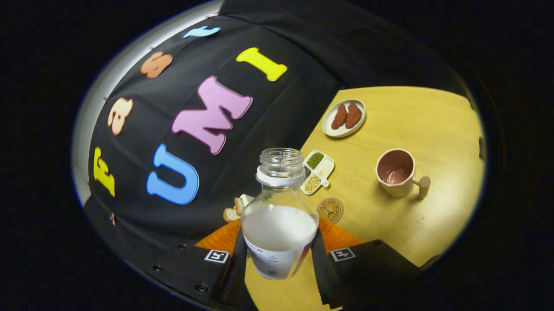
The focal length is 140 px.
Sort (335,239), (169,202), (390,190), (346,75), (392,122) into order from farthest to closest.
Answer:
(346,75) > (169,202) > (392,122) > (390,190) > (335,239)

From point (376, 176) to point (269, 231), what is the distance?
13.21 inches

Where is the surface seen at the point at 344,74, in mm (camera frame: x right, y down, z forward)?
(445, -694, 730)

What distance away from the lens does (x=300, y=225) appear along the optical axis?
0.084 m

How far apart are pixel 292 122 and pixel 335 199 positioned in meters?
0.504

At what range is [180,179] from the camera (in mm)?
569

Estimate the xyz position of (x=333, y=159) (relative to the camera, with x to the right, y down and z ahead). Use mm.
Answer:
(180, -7, 458)

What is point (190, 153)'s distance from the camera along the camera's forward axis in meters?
0.568

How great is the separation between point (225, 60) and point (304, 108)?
54.2 cm

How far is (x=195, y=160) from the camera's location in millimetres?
582

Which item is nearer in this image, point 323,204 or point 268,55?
point 323,204

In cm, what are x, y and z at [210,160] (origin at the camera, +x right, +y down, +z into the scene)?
(-33.1, -0.4, 60.7)

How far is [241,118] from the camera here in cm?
61.5

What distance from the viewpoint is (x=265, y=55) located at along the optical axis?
22.56 inches

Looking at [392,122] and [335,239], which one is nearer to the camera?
[335,239]

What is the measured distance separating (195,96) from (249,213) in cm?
69.2

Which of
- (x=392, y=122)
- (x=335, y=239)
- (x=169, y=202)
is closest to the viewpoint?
(x=335, y=239)

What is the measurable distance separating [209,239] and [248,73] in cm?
76.9

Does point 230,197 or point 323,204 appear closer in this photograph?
point 323,204

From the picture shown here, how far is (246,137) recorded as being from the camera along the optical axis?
644 mm

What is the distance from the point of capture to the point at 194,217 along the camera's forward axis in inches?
24.33

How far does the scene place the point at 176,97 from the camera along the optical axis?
48.1 centimetres

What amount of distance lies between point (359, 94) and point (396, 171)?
1.509 feet
